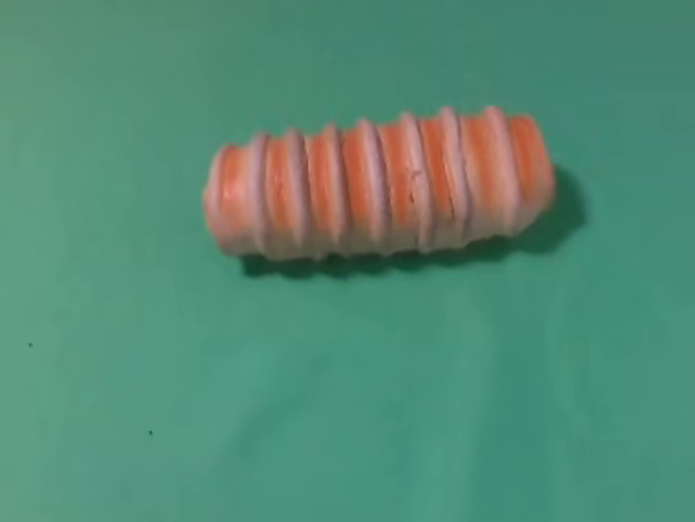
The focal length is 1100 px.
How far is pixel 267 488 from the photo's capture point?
1.341 feet

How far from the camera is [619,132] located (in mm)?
537

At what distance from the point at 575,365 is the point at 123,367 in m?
0.185

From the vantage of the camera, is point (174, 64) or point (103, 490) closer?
point (103, 490)

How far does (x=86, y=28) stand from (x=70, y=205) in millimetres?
143

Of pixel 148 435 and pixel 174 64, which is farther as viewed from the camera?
pixel 174 64

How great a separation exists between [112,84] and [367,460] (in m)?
0.272

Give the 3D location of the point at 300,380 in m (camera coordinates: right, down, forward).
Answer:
(-0.019, 0.048, 0.443)

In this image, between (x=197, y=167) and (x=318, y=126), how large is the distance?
6.4cm

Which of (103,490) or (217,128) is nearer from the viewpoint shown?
(103,490)

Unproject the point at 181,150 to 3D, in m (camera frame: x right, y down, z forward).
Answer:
(-0.081, -0.054, 0.546)

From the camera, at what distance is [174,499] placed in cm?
40.8

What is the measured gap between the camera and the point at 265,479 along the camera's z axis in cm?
41.1

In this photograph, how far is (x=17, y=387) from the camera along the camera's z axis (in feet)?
1.474

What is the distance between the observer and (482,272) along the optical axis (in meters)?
0.478

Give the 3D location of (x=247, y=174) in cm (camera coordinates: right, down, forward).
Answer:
(-4.0, -3.4, 44.1)

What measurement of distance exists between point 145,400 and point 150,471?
0.034 metres

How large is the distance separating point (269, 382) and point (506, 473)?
103mm

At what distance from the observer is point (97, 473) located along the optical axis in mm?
418

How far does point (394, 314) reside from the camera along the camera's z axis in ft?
1.525

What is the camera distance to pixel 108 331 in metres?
0.467
